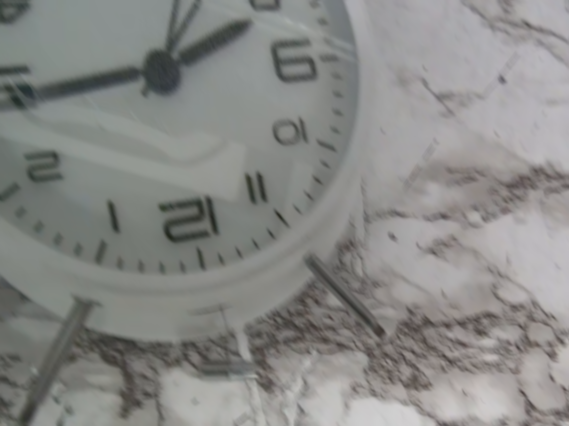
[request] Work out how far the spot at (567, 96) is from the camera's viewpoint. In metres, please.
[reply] about 0.205m
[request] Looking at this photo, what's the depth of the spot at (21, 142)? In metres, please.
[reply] about 0.129m
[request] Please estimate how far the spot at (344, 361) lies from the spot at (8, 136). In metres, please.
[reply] about 0.108m
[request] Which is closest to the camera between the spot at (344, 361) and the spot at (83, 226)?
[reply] the spot at (83, 226)
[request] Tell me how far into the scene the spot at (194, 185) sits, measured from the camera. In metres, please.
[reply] about 0.133m
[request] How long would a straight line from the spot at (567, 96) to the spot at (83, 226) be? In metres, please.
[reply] about 0.180m
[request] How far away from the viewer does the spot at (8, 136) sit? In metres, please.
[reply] about 0.128m
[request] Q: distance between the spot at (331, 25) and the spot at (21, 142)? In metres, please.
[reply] about 0.076m
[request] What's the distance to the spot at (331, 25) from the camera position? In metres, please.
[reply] about 0.143m
